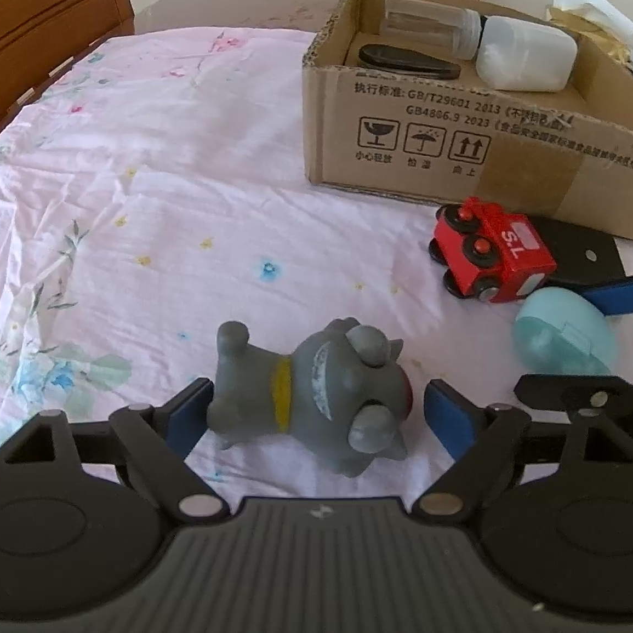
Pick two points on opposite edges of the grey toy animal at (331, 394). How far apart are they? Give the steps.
Real size ~ 6.6 cm
Endpoints: (214, 380), (411, 405)
Size in pixels = sqrt((411 - 214)**2 + (405 - 380)**2) = 199 px
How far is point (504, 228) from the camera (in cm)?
18.4
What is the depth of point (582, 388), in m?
0.130
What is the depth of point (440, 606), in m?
0.038
